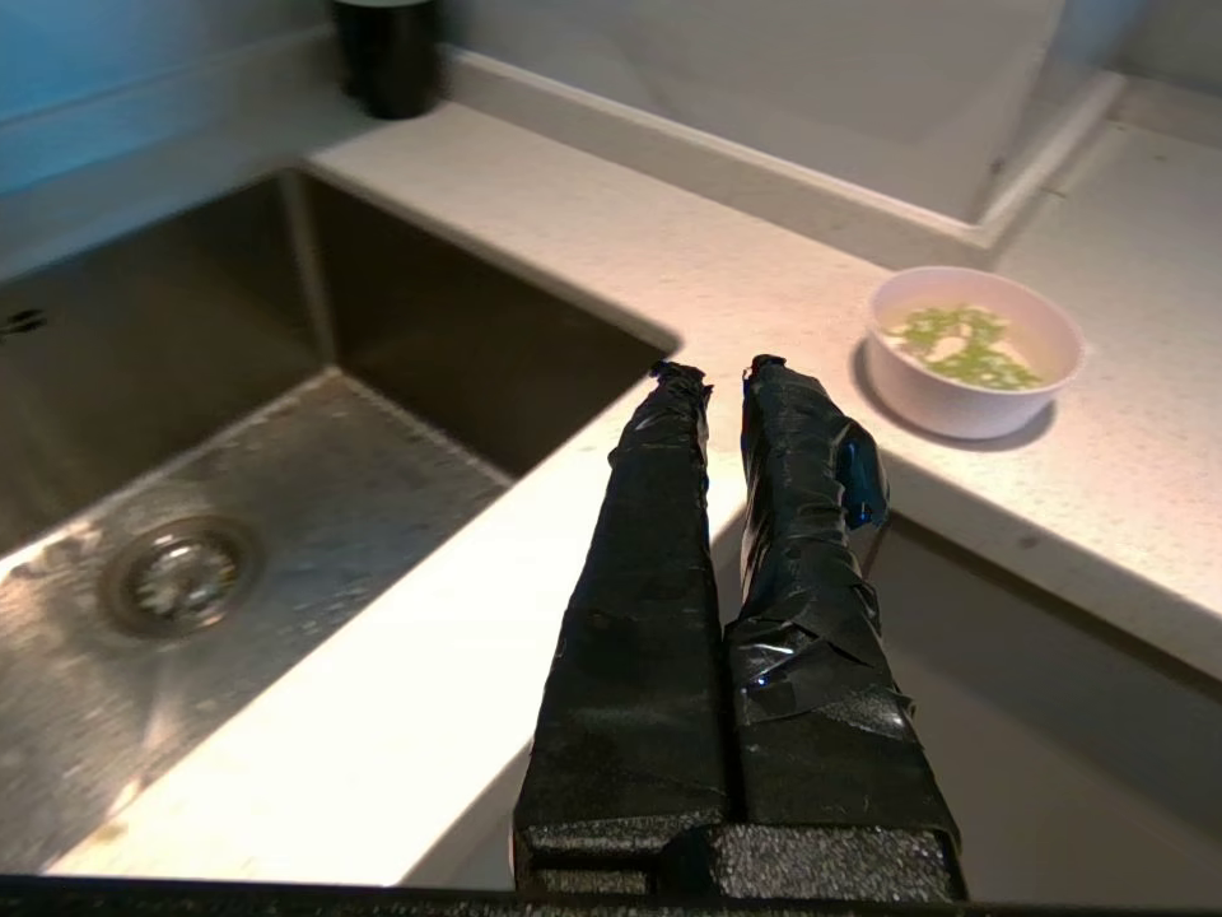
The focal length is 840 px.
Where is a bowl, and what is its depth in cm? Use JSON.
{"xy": [965, 412], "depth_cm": 44.0}
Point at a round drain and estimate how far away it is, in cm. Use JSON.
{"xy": [185, 571], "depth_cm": 62.6}
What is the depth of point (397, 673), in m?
0.338
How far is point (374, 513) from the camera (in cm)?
67.4
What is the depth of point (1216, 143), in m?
0.754
